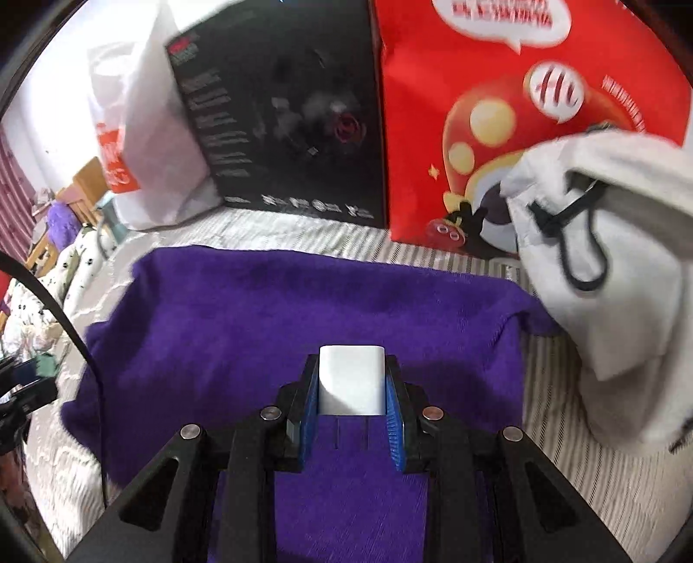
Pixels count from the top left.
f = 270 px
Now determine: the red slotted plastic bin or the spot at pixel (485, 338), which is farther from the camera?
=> red slotted plastic bin not visible
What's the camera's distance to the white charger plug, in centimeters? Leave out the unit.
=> 9.9
